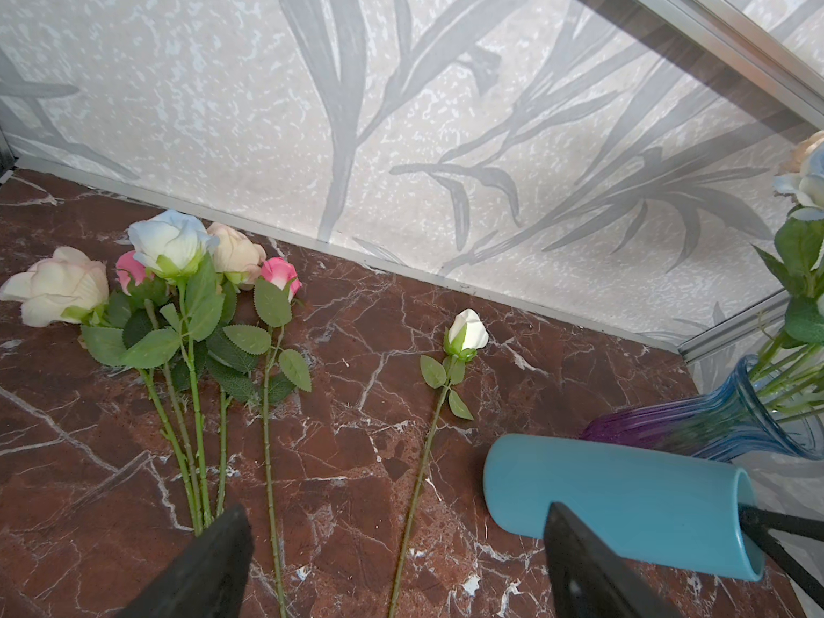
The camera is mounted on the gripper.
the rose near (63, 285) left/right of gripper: Left
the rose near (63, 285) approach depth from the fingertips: 9 inches
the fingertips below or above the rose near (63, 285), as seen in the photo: Below
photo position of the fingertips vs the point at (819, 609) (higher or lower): Higher
